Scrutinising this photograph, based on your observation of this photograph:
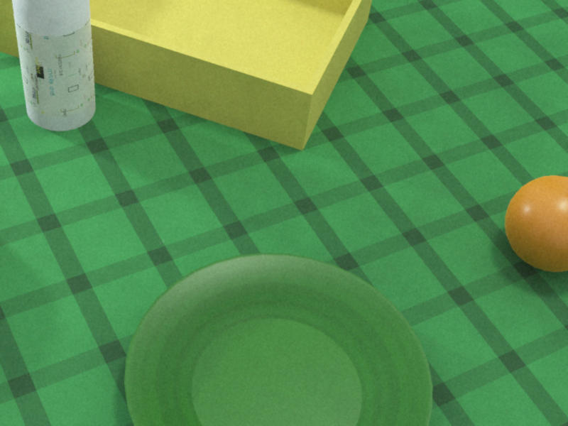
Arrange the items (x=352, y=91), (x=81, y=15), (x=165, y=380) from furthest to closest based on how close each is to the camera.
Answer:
1. (x=352, y=91)
2. (x=81, y=15)
3. (x=165, y=380)

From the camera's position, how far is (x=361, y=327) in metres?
0.61

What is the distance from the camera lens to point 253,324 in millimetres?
617

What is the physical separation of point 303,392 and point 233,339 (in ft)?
0.19

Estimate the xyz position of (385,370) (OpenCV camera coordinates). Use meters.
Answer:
(0.065, 0.101, 0.596)

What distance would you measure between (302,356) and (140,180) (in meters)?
0.19

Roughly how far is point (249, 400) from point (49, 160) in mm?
251

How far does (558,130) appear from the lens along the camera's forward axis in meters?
0.79

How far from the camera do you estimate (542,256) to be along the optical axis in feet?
2.12

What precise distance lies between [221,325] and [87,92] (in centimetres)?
22.2

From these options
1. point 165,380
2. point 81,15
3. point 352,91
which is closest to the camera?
point 165,380

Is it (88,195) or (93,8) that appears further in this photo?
(93,8)

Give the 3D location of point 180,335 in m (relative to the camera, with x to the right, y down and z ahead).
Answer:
(-0.066, 0.078, 0.596)

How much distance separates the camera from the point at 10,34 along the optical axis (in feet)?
2.48

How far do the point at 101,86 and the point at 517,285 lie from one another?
1.196 ft

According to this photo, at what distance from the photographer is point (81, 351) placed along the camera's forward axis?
0.59 meters

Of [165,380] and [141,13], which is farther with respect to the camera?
[141,13]

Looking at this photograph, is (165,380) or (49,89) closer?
(165,380)

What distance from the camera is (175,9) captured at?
2.735 ft

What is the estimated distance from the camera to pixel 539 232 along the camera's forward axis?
0.64 m

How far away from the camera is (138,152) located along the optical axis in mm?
716

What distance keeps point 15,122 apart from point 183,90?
0.13 metres

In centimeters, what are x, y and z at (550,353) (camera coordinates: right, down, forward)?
(18.1, 9.5, 63.2)
